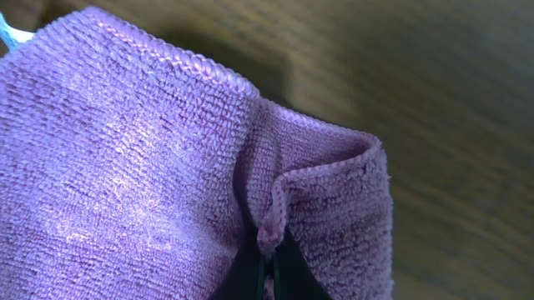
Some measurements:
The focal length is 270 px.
Poking the soft lilac cloth near (138, 127) so it moves toward the image's vertical centre line: right or left side?
A) right
B) left

B

If you swept your gaze across the photo from one side edge to the other, which edge, right or left, should you start from to reach the soft lilac cloth near (138, 127) as early as possible?
A) right
B) left

B

Of left or right, which half of the picture lacks the small white tag near (13, 36)?
A) right
B) left

A

Would it be wrong to say the gripper is to the left of the small white tag near (13, 36) in the wrist camera image?
A) yes
B) no

A

